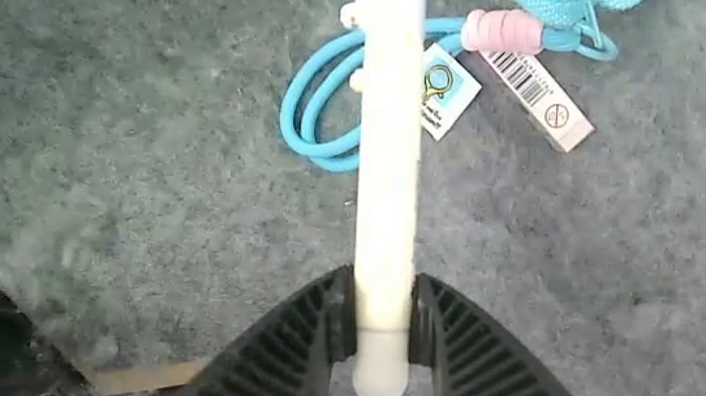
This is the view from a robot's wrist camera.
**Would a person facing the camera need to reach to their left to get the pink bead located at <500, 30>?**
Yes

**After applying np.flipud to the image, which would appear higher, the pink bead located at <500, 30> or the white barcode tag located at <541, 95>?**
The white barcode tag

